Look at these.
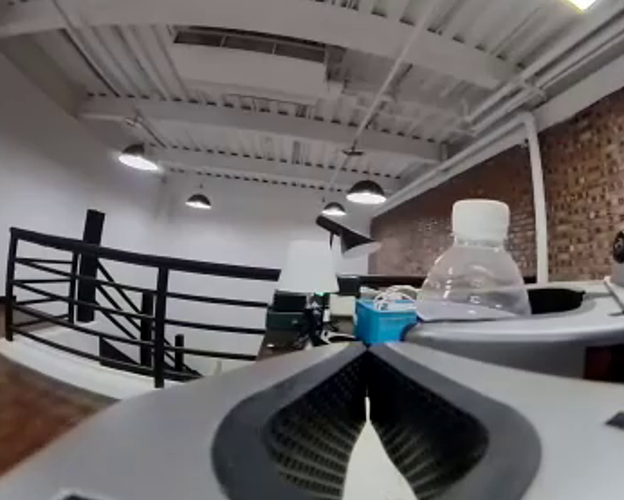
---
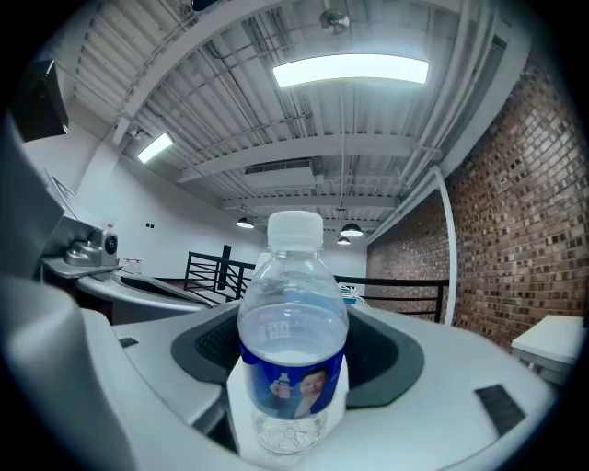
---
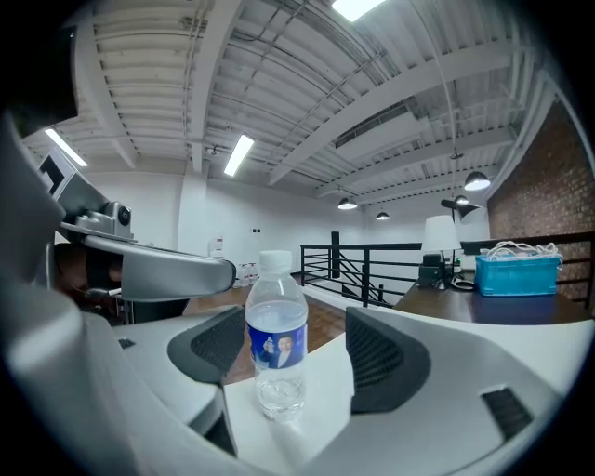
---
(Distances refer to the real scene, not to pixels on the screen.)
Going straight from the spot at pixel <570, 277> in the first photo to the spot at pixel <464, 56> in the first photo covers 6.4 feet.
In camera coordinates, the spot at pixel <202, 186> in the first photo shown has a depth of 16.3 feet.
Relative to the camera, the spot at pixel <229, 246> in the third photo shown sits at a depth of 9.8 feet.
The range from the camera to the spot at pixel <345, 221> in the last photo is 16.2 feet.
